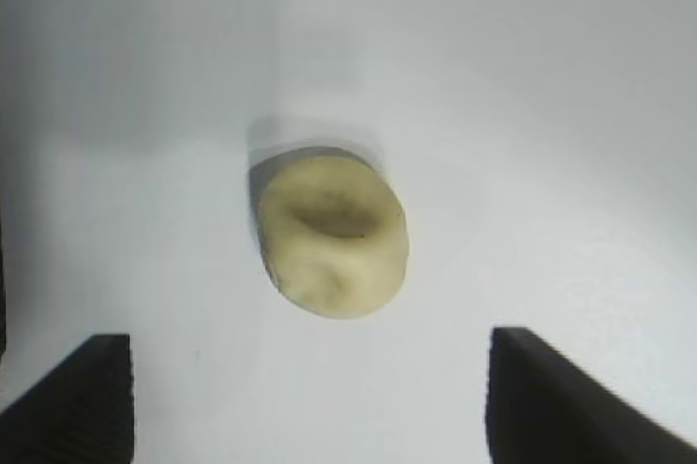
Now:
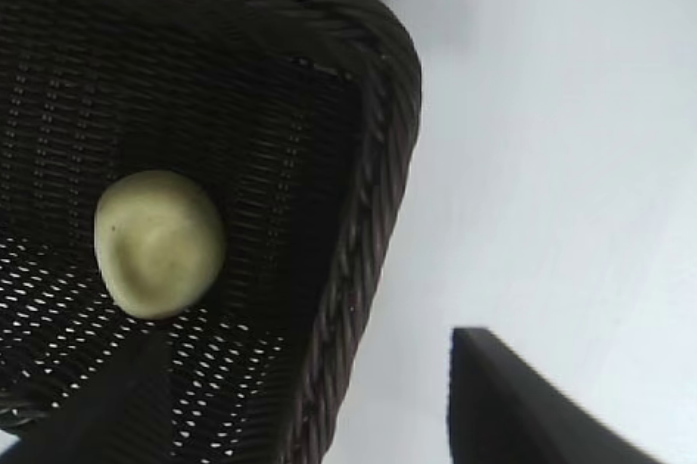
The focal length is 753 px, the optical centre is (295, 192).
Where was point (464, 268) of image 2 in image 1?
[110, 266]
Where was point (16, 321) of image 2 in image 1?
out of view
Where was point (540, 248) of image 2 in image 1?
[171, 226]
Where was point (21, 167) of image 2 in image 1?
out of view
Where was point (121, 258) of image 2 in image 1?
out of view
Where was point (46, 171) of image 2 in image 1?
out of view
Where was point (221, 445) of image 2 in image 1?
out of view
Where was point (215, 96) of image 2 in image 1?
out of view
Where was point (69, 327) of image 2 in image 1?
out of view
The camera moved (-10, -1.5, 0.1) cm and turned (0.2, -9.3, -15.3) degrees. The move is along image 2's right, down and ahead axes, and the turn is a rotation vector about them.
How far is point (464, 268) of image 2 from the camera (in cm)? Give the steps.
Same point in image 1: (110, 266)
Lens distortion: small
With the camera's turn undone = (110, 266) rotated by (-0.2, 9.3, 15.3) degrees = (221, 232)
Disparity in x = 221 − 464 = -243 px
Pixels from centre = 221 − 295 = -74 px
Depth = (focal length × move right − pixels from centre × move ahead) ÷ disparity = (753 × (-10) − (-74) × 0.1) ÷ (-243) = (-7530 − (-7.4)) ÷ (-243) = -7522.6 ÷ (-243) = 31.0 cm
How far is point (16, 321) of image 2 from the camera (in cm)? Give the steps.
Same point in image 1: out of view, so can't triangulate
Depth ≈ 32.9 cm
